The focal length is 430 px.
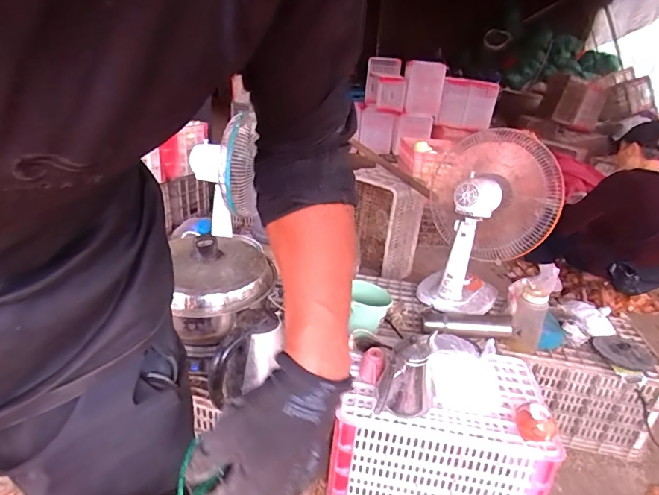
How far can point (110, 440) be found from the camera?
36.7 cm

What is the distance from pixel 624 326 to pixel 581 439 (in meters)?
0.435

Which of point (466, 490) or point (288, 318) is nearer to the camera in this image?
point (288, 318)

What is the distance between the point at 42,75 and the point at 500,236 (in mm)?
1529

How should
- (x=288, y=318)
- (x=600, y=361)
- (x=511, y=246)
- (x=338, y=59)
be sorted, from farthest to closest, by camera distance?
(x=511, y=246) > (x=600, y=361) > (x=288, y=318) > (x=338, y=59)

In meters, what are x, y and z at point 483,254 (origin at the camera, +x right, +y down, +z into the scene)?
(0.579, 0.027, 1.602)

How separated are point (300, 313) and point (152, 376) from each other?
0.184m

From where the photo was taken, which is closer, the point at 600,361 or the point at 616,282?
the point at 600,361

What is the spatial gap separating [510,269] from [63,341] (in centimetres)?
238.5

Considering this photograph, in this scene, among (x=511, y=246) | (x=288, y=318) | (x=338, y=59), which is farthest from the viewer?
(x=511, y=246)

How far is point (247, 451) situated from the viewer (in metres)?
0.293

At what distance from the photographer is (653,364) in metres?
1.246

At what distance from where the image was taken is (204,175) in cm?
125.5

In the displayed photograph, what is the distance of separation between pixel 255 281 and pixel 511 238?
916mm

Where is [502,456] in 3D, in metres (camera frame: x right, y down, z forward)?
(0.382, 0.463, 0.943)

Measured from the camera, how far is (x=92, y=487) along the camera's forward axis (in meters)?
0.367

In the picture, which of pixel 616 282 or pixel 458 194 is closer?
pixel 458 194

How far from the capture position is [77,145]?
190 mm

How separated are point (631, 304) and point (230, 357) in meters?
2.179

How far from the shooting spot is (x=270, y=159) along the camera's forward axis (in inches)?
14.34

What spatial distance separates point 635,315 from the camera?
7.038ft

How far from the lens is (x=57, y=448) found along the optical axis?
1.133 feet

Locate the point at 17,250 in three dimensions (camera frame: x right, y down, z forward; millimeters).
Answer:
(-177, 1, 242)
